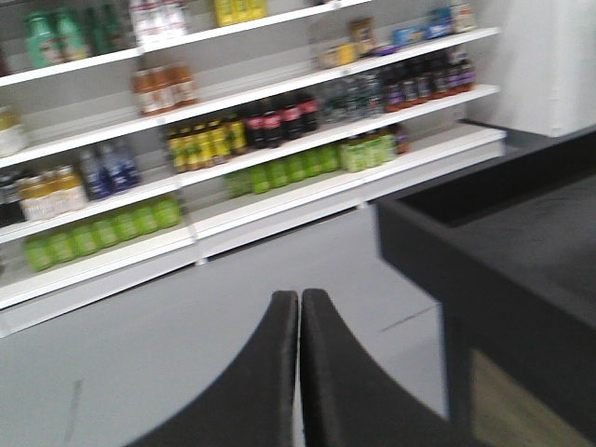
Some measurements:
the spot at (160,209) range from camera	2.3 m
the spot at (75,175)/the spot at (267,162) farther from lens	The spot at (267,162)
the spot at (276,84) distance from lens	2.3 m
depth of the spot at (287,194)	2.5 m
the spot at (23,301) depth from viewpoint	2.0 m
